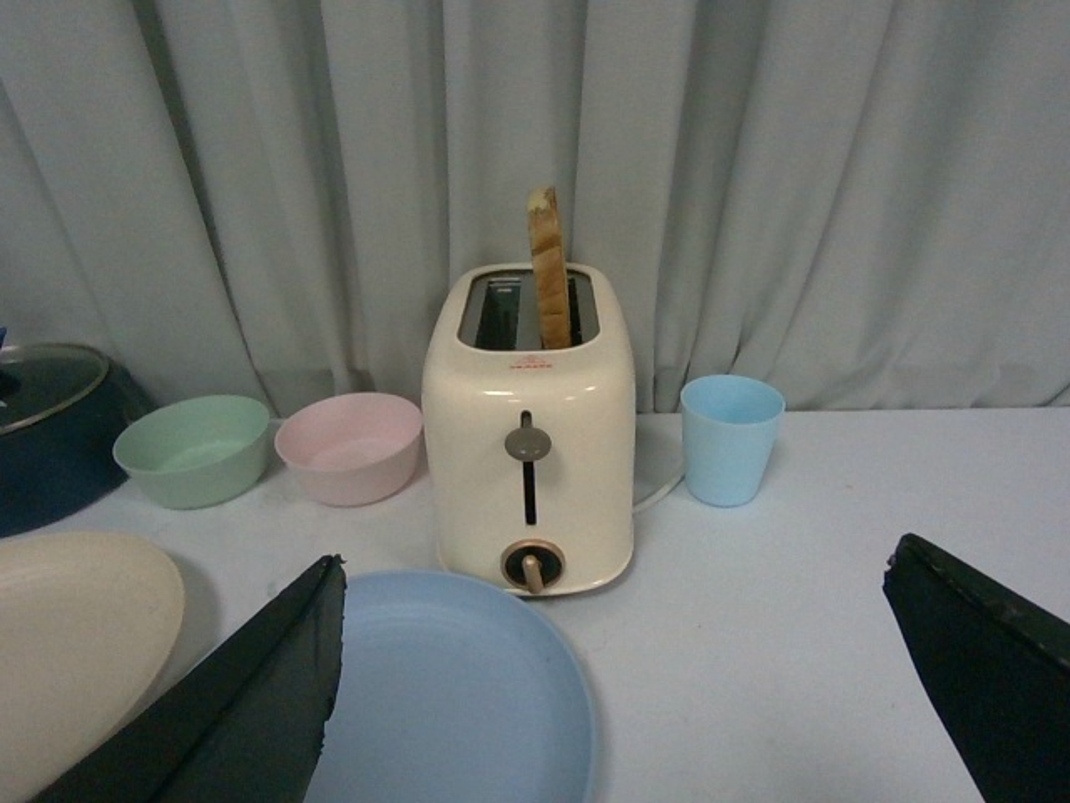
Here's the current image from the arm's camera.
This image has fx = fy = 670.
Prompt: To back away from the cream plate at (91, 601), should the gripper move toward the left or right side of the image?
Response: right

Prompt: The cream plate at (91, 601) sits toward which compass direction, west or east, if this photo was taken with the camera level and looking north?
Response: west

